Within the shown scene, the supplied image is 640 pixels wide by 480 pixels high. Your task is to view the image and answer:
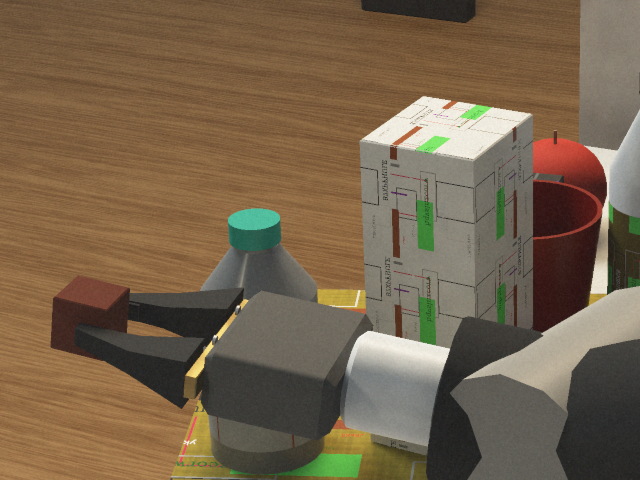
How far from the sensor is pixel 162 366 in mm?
937

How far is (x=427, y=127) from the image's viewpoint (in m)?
1.16

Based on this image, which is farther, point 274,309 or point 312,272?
point 312,272

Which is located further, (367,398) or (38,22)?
(38,22)

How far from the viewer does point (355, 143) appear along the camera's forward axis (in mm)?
3922

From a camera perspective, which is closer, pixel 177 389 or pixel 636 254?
pixel 177 389

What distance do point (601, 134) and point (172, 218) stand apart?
201.4 cm

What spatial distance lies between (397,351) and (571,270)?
0.32m

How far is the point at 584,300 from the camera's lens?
4.132 feet

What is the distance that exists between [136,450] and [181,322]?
6.380ft

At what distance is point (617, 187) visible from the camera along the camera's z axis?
122.2 cm

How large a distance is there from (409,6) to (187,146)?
2.795 feet

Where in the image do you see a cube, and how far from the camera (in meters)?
(87, 310), 0.967 meters

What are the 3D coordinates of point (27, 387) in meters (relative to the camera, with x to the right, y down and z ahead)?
(-0.440, 0.222, 3.092)

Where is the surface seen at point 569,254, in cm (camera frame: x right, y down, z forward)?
(14.9, 0.9, 122.7)

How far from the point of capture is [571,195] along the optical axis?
4.213 feet

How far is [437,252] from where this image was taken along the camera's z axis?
1.15m

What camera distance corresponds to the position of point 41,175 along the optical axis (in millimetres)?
3844
